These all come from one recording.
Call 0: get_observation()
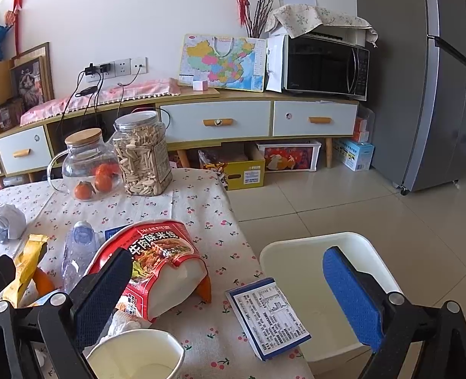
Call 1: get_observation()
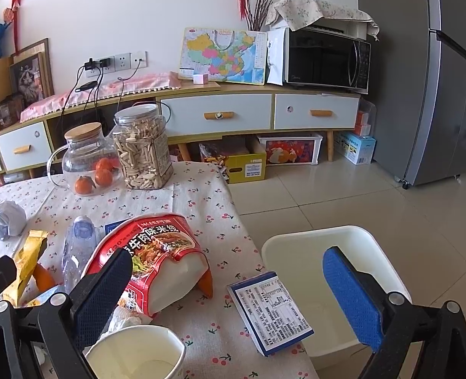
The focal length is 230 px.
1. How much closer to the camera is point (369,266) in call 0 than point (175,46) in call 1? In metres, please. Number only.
0.621
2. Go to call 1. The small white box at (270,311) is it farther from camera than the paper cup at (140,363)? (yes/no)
Yes.
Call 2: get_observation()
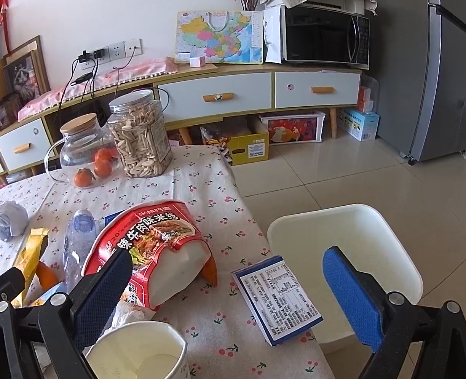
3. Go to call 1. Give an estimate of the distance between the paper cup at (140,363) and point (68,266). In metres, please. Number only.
0.145
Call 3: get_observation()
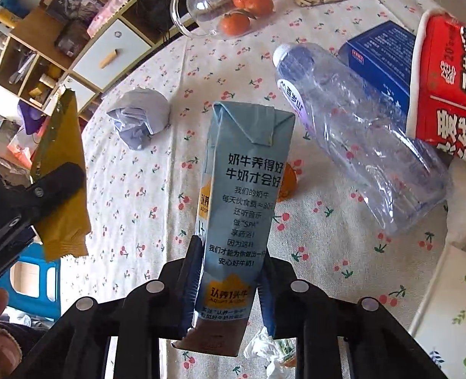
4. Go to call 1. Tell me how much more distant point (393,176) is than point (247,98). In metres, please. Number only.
0.153
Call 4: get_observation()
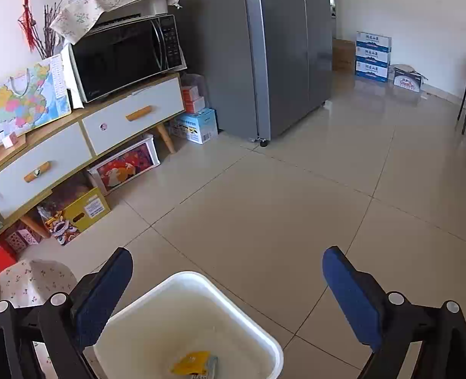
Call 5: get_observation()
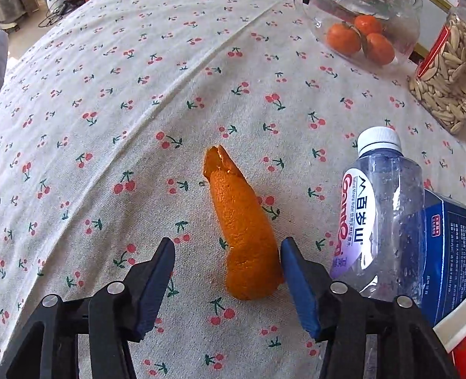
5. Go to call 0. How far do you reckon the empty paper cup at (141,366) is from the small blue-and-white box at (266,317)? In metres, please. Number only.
0.140
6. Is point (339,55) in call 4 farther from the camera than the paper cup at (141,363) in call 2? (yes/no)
Yes.
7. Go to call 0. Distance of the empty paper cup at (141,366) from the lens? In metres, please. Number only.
0.166
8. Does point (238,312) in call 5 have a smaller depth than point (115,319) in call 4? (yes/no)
Yes.
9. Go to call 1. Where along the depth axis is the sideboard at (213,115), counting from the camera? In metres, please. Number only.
0.945
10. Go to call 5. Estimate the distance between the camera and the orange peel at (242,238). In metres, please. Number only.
0.112
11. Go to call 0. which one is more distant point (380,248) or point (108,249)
point (380,248)
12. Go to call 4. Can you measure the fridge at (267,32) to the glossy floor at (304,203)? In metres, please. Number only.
0.685
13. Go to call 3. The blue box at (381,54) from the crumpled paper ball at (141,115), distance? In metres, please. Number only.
0.248
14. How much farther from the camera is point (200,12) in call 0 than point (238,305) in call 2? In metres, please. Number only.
0.695
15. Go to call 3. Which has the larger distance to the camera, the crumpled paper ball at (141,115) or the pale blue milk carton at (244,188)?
crumpled paper ball
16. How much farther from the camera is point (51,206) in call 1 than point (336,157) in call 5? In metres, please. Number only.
0.223
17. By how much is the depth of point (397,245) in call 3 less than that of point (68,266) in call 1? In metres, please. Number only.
0.098
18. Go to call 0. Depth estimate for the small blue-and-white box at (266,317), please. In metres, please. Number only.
0.221
